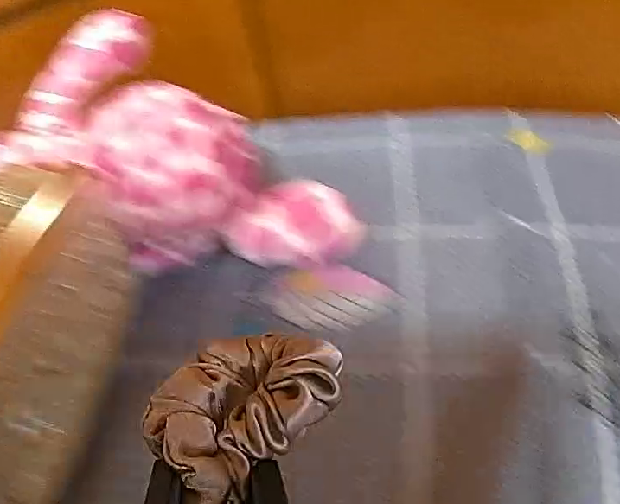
which one closer to camera, the point at (203,95) or the point at (310,437)?
the point at (310,437)
Depth estimate for the point at (185,480), please.
9.9 cm
Which has the lower depth value, the point at (503,488) or the point at (259,35)?
the point at (503,488)
What's the straight distance from the point at (259,35) over to the point at (324,76)?
6.8 cm
Give the range difference of the point at (324,76) relative to the point at (290,234).
17.4 cm
Distance of the point at (310,437) relative to the point at (185,480)?
13.1 cm
Roughly how far is the point at (203,95) from the point at (290,234) in the actual scene?
25.3 cm
